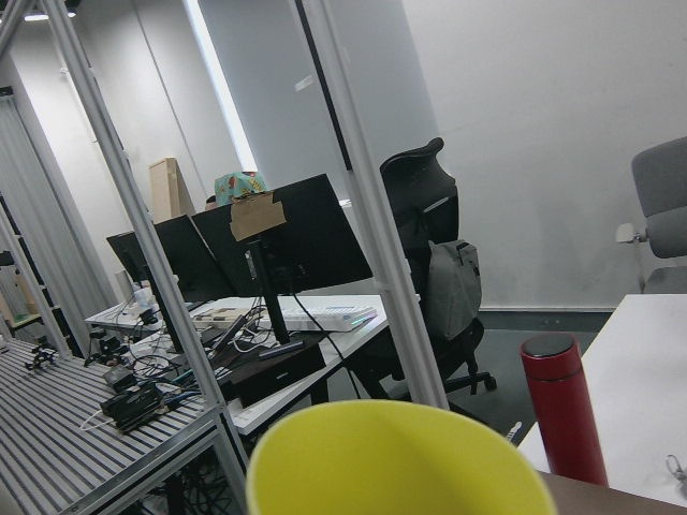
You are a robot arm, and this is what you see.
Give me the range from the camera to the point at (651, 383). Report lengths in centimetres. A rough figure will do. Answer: 71cm.
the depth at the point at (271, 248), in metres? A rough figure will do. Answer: 1.41m.
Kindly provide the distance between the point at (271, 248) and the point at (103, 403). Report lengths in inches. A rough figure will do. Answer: 23in.
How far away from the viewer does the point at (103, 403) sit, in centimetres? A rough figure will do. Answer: 120cm.
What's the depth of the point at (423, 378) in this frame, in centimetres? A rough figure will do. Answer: 59cm.
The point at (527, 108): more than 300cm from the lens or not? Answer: No.
